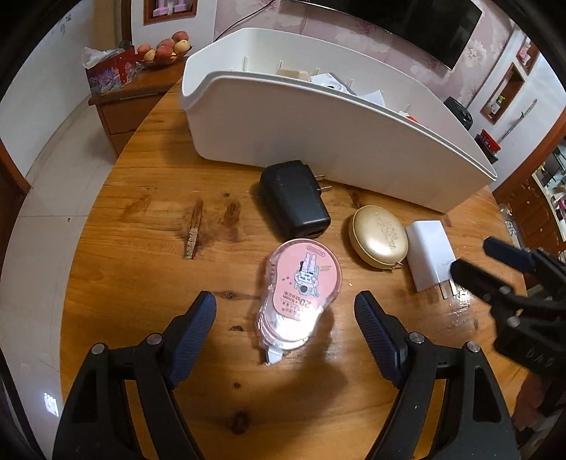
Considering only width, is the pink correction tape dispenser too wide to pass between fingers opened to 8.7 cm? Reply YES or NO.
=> NO
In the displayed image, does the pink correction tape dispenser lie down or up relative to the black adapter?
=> down
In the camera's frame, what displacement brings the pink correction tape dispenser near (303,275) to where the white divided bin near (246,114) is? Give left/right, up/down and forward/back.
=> left 3.5 cm, up 10.2 cm, forward 0.1 cm
